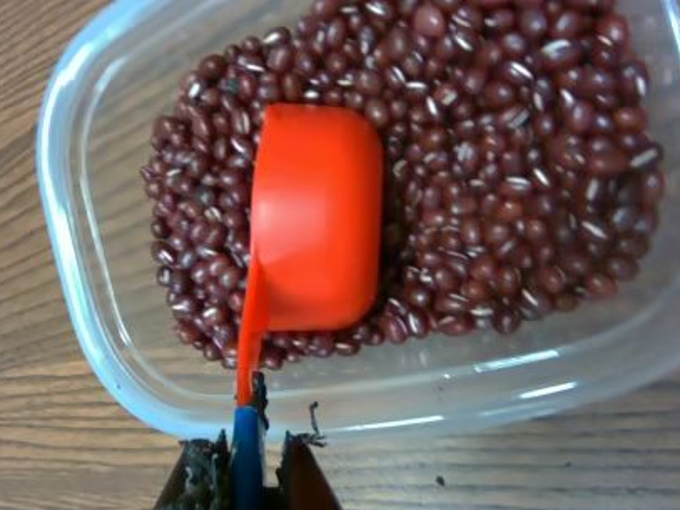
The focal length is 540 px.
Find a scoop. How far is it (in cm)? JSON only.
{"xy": [316, 184], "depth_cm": 12.8}
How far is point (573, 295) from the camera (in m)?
0.122
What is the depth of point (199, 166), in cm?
15.8
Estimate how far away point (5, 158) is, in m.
0.269
